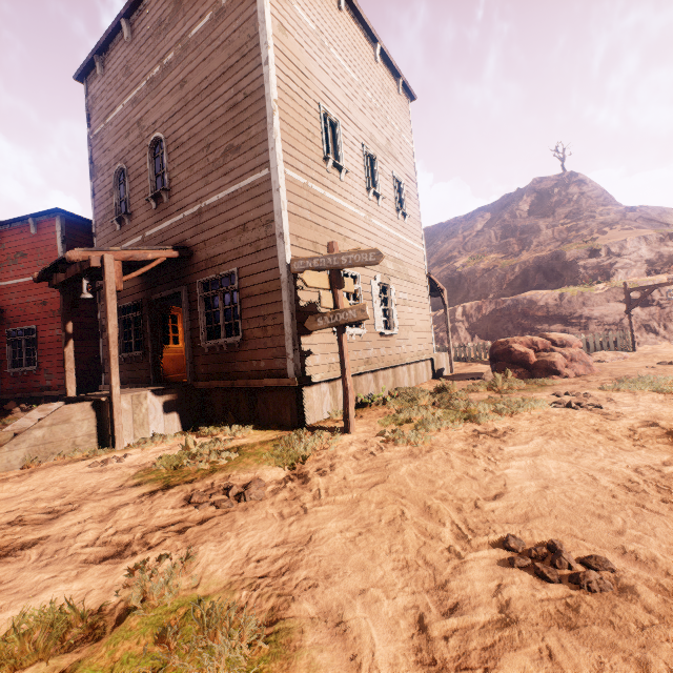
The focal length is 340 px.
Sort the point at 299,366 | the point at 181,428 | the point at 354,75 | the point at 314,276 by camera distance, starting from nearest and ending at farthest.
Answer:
the point at 314,276 < the point at 299,366 < the point at 181,428 < the point at 354,75

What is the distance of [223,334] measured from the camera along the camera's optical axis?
737 centimetres

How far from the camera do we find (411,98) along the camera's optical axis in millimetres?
13281

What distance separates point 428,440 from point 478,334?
18.2 meters

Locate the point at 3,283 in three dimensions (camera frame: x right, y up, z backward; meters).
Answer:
(-12.01, 1.92, -12.14)

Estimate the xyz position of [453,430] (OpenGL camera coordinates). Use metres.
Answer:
(1.79, -1.43, -5.12)

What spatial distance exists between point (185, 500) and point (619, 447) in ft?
16.5

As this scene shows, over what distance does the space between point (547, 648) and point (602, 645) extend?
263mm

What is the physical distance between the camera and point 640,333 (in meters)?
15.9

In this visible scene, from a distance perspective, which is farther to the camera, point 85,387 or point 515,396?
point 85,387

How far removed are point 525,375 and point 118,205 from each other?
1327cm

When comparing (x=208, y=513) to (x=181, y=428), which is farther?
(x=181, y=428)

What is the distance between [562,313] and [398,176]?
13187mm

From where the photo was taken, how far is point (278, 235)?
634cm

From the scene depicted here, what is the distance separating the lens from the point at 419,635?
5.85ft

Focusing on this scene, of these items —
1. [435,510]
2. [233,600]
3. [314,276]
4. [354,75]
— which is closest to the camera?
[233,600]

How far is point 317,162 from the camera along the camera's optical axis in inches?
293

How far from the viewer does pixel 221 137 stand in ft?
23.8

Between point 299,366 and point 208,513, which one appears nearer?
point 208,513

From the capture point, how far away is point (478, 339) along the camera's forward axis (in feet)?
68.2

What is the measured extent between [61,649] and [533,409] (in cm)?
653

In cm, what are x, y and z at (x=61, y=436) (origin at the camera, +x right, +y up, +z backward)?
(-490, -179, -600)

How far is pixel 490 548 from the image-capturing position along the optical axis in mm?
2469
